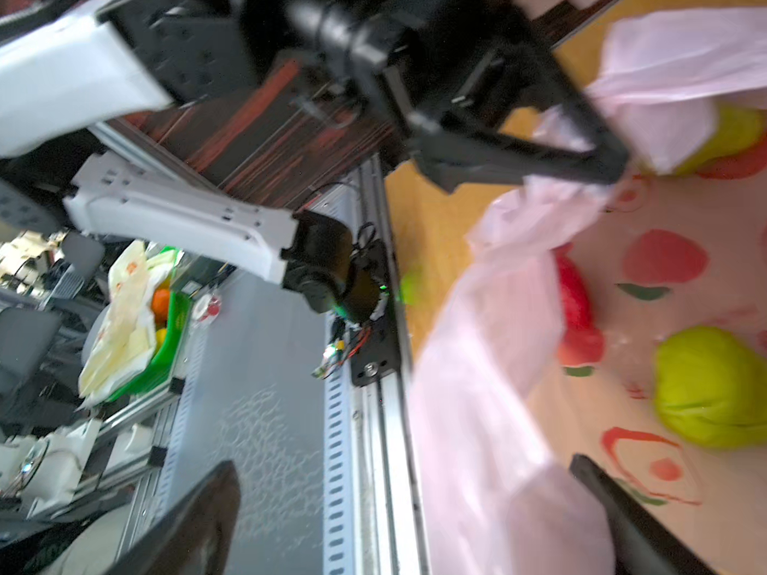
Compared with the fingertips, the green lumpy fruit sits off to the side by 19.5 centimetres to the right.
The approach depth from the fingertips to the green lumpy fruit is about 9.5 centimetres.
